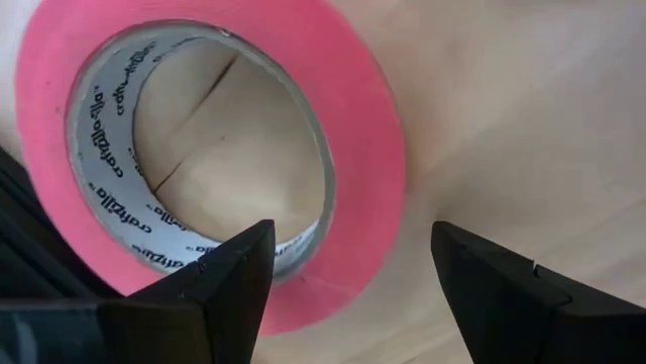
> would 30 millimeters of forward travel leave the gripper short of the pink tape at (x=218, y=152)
No.
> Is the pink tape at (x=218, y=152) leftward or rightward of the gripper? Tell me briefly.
Measured against the claw, the pink tape at (x=218, y=152) lies left.
